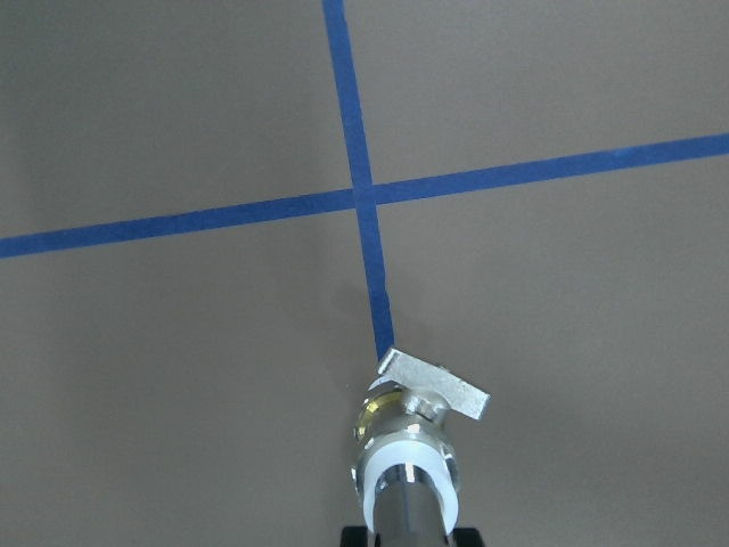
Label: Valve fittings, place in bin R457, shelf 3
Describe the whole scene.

A shiny metal fitting with a flat silver bar on top and a white ring sits near the bottom of the view. It rests on a plain greyish-brown surface marked with two crossing blue lines. Dark parts, likely of the gripper, show at the bottom edge.

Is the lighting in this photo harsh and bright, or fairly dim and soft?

The lighting is fairly dim and soft, with only faint shadows on the surface.

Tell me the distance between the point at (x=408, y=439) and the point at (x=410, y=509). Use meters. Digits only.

0.035

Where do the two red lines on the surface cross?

The lines that cross on the surface are blue, not red, and they meet above the metal fitting.

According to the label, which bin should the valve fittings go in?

Bin R457

